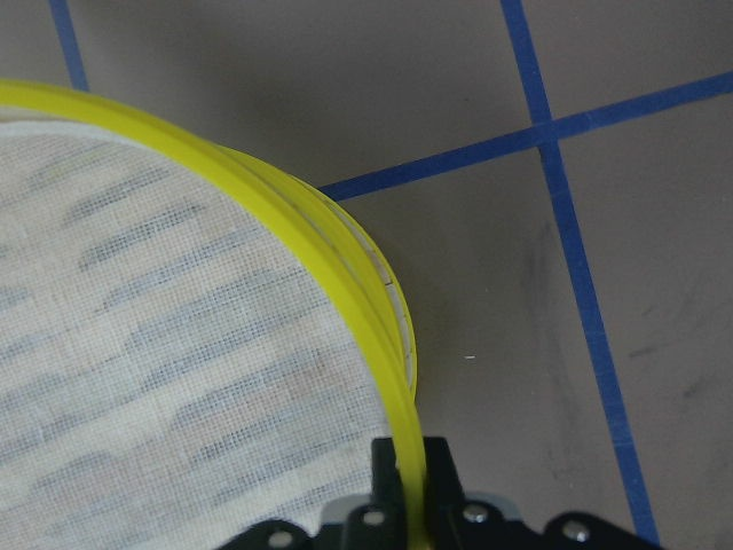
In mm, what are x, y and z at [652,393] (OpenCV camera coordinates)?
(139, 61, 263)

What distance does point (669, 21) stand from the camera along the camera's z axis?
0.260 m

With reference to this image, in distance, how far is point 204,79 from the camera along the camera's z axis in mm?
293

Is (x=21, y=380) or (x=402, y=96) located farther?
(x=402, y=96)

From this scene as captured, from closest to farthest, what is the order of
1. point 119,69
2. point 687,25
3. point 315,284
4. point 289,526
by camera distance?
point 289,526 < point 315,284 < point 687,25 < point 119,69

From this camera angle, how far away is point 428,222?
0.910 ft

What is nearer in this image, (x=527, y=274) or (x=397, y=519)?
(x=397, y=519)

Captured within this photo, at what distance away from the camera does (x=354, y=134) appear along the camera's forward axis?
0.926ft

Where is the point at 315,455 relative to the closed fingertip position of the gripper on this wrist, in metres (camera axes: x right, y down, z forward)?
(-0.030, 0.001, 0.016)

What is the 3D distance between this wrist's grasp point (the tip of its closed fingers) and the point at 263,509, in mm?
55

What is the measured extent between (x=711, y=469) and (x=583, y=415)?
0.217 feet

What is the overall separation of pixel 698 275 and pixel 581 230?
0.060 m

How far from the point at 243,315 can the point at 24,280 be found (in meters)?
0.075

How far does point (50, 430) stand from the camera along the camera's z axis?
184 millimetres

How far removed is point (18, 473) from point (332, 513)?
5.04 inches

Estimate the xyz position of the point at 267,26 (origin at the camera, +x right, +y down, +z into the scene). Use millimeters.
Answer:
(-58, -133, 288)

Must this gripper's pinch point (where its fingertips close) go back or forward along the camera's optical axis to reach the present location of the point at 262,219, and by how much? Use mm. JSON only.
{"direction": "back", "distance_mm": 42}

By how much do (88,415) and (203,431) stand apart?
4.1 cm

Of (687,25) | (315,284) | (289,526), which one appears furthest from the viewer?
(687,25)

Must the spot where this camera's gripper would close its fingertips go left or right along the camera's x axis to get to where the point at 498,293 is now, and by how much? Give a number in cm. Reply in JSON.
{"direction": "right", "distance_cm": 5.4}

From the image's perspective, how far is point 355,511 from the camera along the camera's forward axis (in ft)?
0.378

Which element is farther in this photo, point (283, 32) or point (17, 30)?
point (17, 30)

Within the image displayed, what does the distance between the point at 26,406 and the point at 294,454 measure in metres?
0.095

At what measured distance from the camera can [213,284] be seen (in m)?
0.177

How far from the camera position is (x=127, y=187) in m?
0.170

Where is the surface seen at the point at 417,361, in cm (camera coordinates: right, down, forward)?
(2.3, 4.7, 27.8)

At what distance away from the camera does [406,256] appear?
279 millimetres
